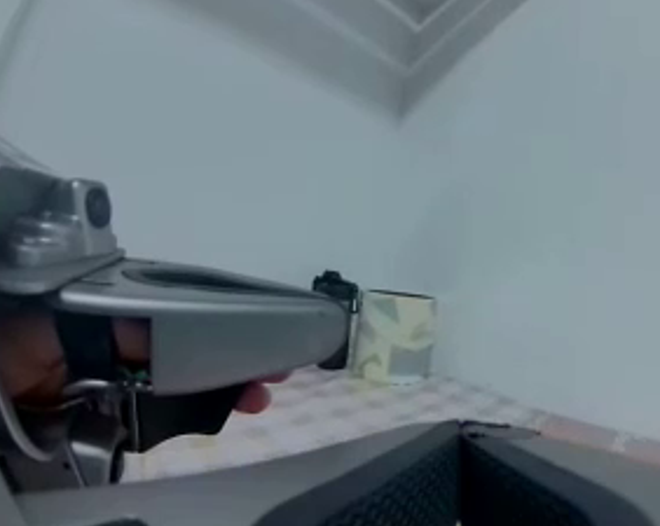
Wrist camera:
Determine whether the surface at <593, 68> is positioned farther from the camera than the surface at <293, 162>. Write 1 for yes and 0 for no.
0
Of the surface at <492, 298> and the surface at <305, 433>, which one is farther from the camera?
The surface at <492, 298>
Given the surface at <450, 73> and the surface at <413, 400>, return the one closer to the camera.
The surface at <413, 400>
